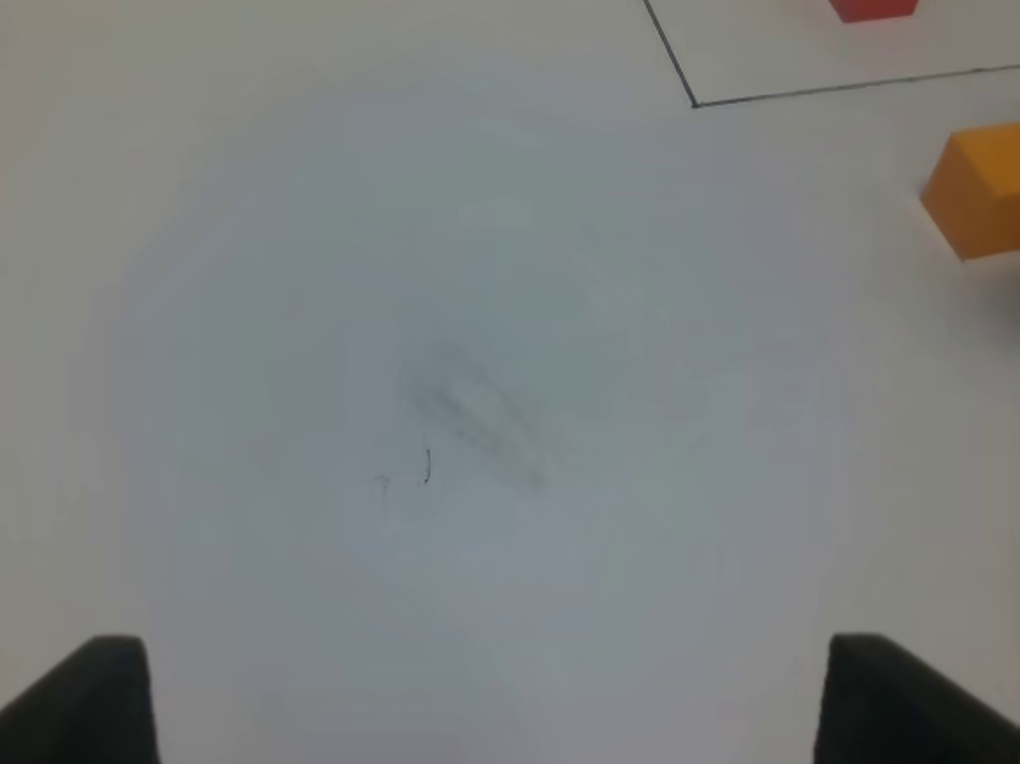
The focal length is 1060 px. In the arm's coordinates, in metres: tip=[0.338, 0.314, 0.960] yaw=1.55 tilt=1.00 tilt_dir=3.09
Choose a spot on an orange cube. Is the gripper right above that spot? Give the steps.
Orange cube: pixel (975, 190)
Spot straight below the gripper: below the image
Offset right in the image ≈ 0.217 m
Offset up in the image ≈ 0.281 m
Image right, in the arm's axes = (cos(yaw), sin(yaw)) = (cos(1.55), sin(1.55)) = (0.021, 1.000)
Image up, in the arm's axes = (-sin(yaw), cos(yaw)) = (-1.000, 0.021)
Move = offset right × image right + offset up × image up = 0.217 × (0.021, 1.000) + 0.281 × (-1.000, 0.021) = (-0.276, 0.223) m
New position = tip + move = (0.338, 0.314) + (-0.276, 0.223) = (0.062, 0.537) m
Distance to move = √((-0.276)² + 0.223²) = 0.355 m
Lined up (within 0.02 m)? 0.355 ≥ 0.02, so no
